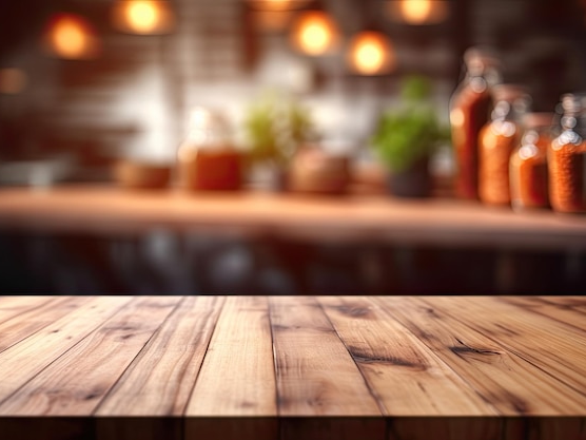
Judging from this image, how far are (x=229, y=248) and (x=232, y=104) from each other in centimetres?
306

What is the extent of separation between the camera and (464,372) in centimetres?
66

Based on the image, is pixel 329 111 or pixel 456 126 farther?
pixel 329 111

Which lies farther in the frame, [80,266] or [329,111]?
[329,111]

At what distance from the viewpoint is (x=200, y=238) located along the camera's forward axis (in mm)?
1777

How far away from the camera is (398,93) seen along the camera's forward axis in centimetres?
493

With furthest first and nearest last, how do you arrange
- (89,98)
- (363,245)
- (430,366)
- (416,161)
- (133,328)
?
(89,98) → (416,161) → (363,245) → (133,328) → (430,366)

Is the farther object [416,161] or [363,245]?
[416,161]

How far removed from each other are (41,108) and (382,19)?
2.40 metres

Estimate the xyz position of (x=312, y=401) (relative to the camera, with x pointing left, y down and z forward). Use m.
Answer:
(-0.02, 0.15, 0.58)

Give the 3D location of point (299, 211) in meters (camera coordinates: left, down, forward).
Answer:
(-0.02, -0.02, 1.83)

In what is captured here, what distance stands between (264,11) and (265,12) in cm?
1

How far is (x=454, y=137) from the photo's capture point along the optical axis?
6.25 ft

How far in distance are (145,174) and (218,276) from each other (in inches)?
23.7

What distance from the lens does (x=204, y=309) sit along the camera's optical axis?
97cm

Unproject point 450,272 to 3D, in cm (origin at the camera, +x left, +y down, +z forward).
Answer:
(-40, 13, 172)

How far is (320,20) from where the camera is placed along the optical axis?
4499 mm

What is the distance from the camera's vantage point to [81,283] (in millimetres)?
2099

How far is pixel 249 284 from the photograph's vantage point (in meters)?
1.98

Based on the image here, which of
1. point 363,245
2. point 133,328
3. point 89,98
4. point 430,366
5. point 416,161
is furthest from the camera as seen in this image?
point 89,98

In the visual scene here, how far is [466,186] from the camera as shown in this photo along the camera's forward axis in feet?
6.25

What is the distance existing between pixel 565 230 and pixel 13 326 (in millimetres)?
1087

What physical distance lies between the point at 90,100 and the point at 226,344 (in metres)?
4.15
